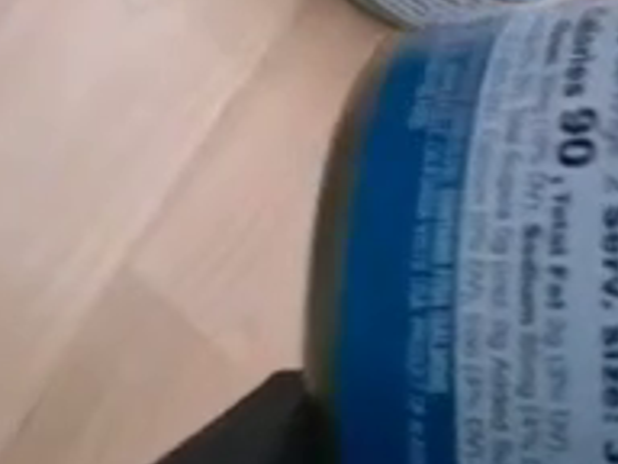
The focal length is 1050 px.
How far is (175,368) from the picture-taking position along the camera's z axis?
8.25 inches

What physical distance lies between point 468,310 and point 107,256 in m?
0.13

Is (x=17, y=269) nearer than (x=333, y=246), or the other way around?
(x=333, y=246)

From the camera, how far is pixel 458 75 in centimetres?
10.0

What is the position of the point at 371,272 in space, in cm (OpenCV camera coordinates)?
(0.6, 0.4, 9.5)

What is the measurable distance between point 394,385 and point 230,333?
129mm

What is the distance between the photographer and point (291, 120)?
9.59 inches

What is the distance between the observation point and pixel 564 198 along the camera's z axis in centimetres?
8.8

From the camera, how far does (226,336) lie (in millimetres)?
219

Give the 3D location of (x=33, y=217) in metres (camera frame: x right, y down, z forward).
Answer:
(-0.050, -0.003, 0.197)

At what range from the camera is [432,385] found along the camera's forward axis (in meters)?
0.09

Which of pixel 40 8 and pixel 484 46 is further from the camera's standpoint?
pixel 40 8

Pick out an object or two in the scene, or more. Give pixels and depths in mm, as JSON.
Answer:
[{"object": "can", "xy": [558, 346], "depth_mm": 86}]

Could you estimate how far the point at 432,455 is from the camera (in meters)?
0.09

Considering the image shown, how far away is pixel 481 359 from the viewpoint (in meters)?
0.09

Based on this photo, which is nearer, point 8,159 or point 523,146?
point 523,146

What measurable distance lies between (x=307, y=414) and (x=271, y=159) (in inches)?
5.63

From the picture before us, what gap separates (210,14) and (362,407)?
15.6 cm
